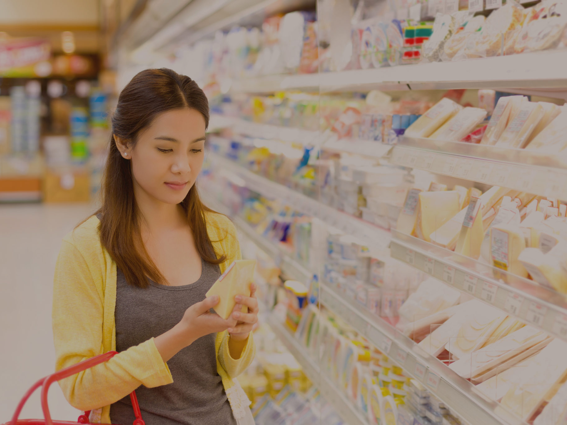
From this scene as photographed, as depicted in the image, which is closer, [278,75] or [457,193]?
[457,193]

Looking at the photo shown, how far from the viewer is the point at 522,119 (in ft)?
4.86

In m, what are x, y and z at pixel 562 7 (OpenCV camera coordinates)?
(0.61, -0.45, 1.31)

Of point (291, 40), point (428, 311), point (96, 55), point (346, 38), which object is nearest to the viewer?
point (428, 311)

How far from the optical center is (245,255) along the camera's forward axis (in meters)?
4.40

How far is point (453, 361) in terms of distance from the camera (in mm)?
1613

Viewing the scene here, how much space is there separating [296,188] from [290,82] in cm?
53

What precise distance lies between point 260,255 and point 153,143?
110 inches

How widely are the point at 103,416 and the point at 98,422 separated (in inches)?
0.7

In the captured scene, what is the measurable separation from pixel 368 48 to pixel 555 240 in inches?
45.0

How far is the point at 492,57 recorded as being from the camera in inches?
55.8

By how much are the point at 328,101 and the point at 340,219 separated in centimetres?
55

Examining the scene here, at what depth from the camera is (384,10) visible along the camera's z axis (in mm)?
2339

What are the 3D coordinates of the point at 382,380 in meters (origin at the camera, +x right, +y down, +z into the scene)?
(0.36, 0.61, 2.18)

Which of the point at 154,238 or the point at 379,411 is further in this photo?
the point at 379,411

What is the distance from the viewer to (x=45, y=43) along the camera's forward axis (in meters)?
12.1

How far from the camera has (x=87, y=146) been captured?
457 inches

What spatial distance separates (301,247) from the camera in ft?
10.2

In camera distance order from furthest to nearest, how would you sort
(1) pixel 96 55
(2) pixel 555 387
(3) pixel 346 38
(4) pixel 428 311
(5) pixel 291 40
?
(1) pixel 96 55, (5) pixel 291 40, (3) pixel 346 38, (4) pixel 428 311, (2) pixel 555 387

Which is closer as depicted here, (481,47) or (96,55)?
(481,47)

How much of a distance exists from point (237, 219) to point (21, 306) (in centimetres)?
219

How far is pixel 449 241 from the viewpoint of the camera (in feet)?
5.46

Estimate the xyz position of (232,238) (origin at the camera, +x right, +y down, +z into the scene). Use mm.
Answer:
(-147, 75, 1728)
